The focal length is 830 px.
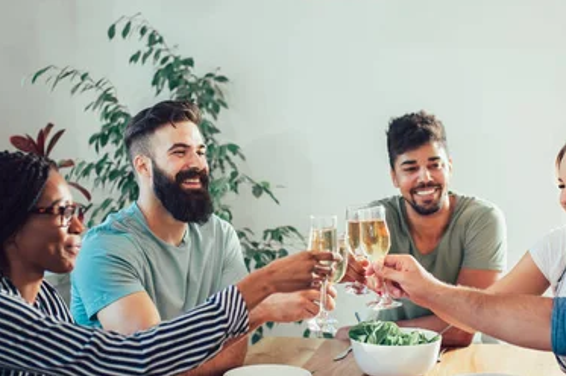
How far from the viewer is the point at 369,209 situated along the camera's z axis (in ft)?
6.87

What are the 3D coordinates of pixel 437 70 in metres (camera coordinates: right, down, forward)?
(0.78, -0.59, 4.16)

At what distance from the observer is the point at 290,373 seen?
82.9 inches

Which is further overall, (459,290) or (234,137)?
(234,137)

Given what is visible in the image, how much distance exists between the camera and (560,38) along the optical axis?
13.1 ft

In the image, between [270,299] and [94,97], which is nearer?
[270,299]

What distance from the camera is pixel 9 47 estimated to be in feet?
13.0

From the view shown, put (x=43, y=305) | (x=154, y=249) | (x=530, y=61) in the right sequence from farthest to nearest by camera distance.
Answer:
(x=530, y=61) → (x=154, y=249) → (x=43, y=305)

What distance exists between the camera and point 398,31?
419 cm

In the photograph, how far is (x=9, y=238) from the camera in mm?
1732

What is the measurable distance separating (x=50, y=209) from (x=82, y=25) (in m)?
3.02

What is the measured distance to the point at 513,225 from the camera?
161 inches

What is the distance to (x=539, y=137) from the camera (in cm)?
404

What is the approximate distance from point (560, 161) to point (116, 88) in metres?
2.82

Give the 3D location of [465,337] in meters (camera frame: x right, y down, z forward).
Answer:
(0.55, 0.45, 2.48)

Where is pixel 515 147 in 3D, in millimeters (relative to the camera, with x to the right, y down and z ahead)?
(1152, -199, 4079)

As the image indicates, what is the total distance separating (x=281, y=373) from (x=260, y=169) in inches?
93.2

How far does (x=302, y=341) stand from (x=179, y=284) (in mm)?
443

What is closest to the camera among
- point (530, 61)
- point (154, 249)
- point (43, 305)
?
point (43, 305)

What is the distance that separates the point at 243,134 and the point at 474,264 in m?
1.82

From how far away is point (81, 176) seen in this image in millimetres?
4157

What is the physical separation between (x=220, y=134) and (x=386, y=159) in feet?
2.91

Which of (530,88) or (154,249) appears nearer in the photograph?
(154,249)
